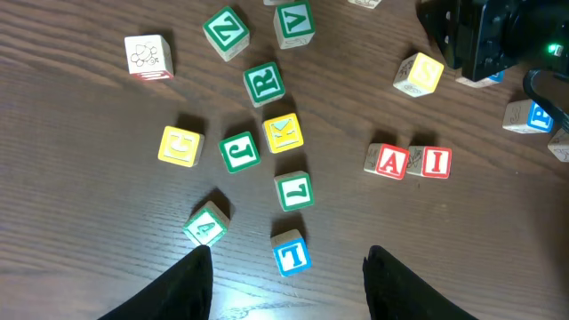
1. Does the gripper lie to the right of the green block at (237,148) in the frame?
yep
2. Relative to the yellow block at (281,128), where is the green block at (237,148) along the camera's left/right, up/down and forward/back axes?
left 3.8cm / down 1.8cm / back 0.4cm
